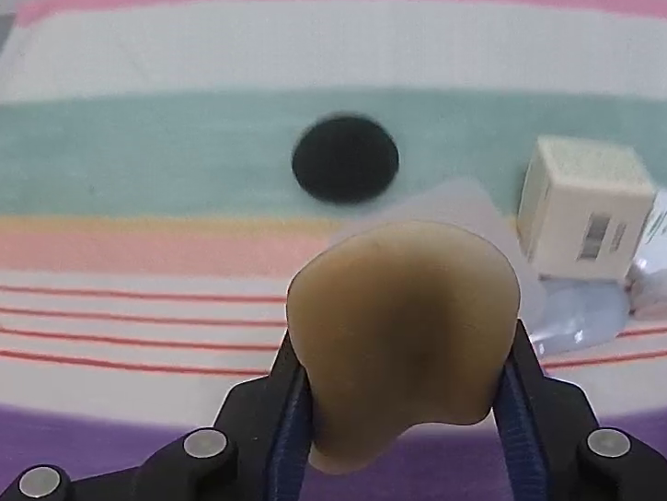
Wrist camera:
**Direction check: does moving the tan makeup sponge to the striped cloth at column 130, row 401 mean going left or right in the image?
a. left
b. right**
a

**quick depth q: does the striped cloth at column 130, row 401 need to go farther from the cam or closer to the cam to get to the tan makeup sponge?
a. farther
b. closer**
b

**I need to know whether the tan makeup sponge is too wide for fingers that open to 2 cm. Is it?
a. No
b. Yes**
b

